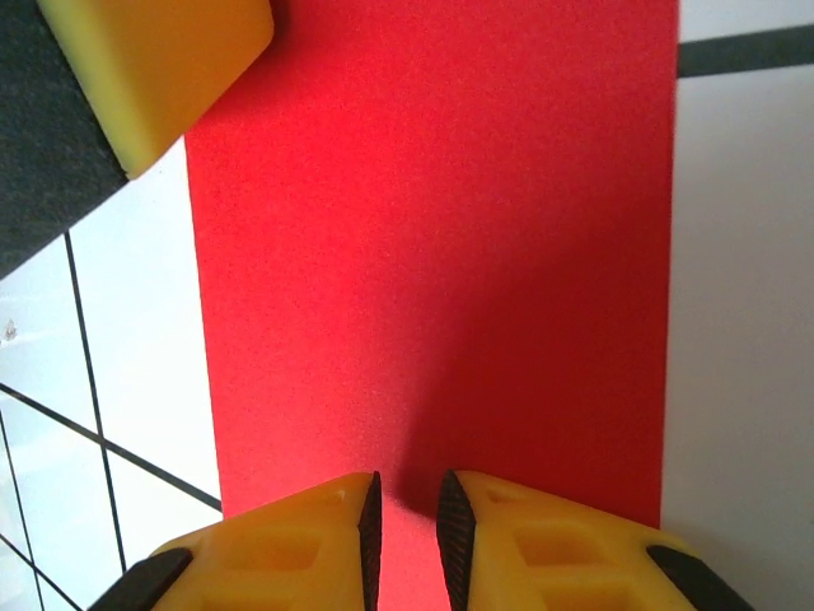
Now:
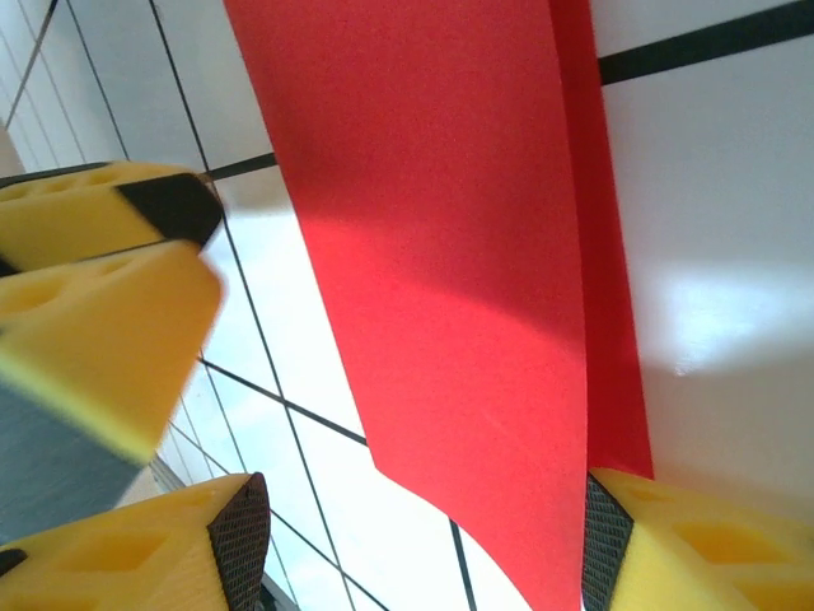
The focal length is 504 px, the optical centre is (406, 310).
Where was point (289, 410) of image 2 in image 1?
[106, 451]
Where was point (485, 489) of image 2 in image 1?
hidden
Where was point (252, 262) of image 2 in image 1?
[91, 257]
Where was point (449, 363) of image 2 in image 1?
[347, 407]
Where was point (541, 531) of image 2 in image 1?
out of view
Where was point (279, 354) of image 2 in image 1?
[106, 379]
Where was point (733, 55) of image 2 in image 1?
[778, 69]
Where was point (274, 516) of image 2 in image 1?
[56, 593]
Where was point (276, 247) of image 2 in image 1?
[130, 240]
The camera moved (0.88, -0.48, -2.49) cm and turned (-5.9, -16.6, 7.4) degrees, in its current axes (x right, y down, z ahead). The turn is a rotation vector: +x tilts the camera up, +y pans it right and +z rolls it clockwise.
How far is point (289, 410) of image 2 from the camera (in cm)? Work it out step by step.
Match in image 1: (106, 451)
Lens distortion: small
Without the rotation = (106, 451) rotated by (5.9, 16.6, -7.4) degrees = (297, 408)
Parallax in x = 297 - 289 = 8 px, too small to triangulate
Depth ≈ 22.4 cm
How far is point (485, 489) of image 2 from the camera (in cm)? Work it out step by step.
Match in image 1: hidden, so can't triangulate
Depth ≈ 13.6 cm
